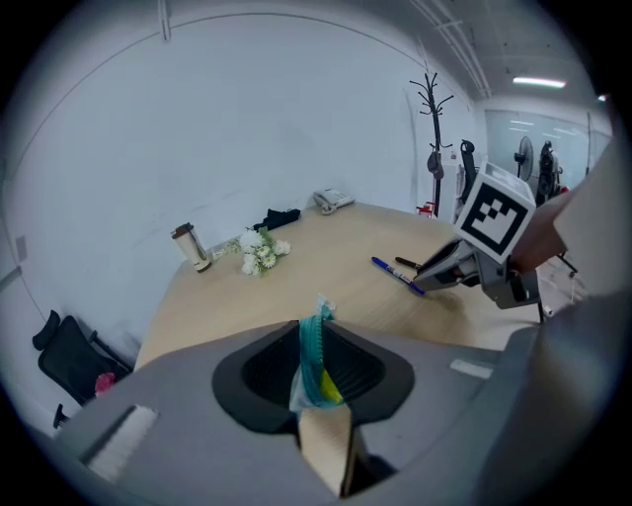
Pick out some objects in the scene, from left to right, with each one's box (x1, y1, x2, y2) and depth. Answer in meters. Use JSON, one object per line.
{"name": "white flower bouquet", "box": [225, 227, 290, 276], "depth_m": 0.390}
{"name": "white desk telephone", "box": [313, 189, 355, 214], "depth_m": 0.745}

